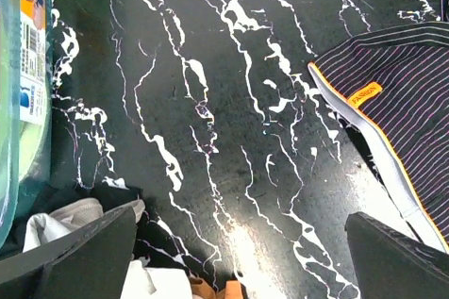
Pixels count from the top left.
Should the hand be moved left or right to match up with the striped underwear?
Right
Distance from the jaw tips to the striped underwear along the approach axis?
Roughly 14 centimeters
